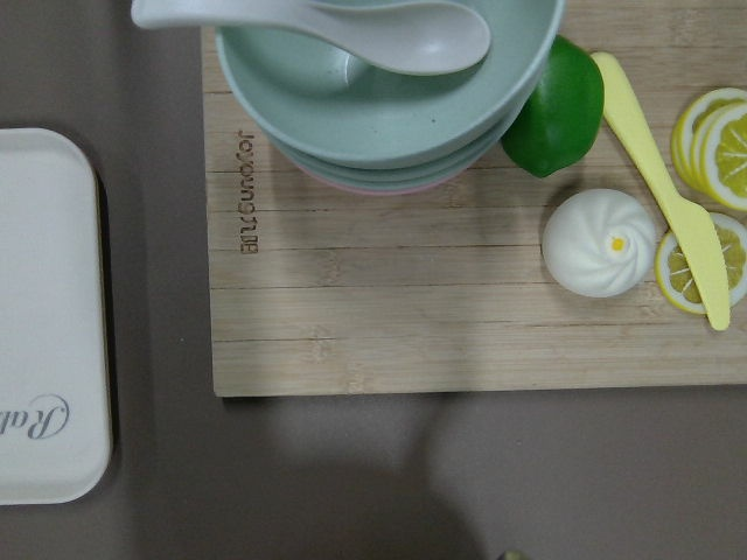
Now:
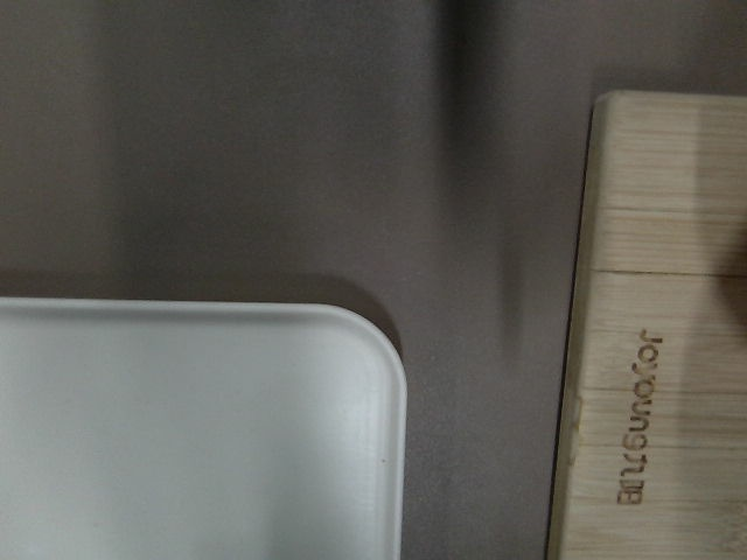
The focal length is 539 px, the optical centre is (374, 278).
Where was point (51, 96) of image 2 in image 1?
out of view
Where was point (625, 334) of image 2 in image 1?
[228, 133]
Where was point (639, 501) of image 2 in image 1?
[256, 250]
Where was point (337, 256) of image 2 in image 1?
[53, 104]
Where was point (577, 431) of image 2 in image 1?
[207, 202]
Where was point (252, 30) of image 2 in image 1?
out of view
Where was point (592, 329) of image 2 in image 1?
[206, 131]
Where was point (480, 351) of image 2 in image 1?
[153, 163]
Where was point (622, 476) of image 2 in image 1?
[242, 233]
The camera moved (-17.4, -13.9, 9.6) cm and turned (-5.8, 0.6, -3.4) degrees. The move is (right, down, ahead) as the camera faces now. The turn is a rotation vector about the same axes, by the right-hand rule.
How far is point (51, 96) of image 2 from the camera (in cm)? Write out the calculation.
In image 1: out of view, so can't triangulate
Depth by eye ≈ 20.0 cm
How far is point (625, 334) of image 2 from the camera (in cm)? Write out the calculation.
In image 1: (228, 133)
Lens distortion: small
With the camera's turn undone = (228, 133) rotated by (5.8, -0.6, 3.4) degrees = (228, 63)
Parallax in x = 228 - 625 = -397 px
Pixels from centre = 228 - 374 = -146 px
Depth = (focal length · move right - pixels from centre · move ahead) / parallax = (539 · (-17.4) - (-146) · 9.6) / (-397) = (-9378.6 - (-1401.6)) / (-397) = -7977 / (-397) = 20.1 cm
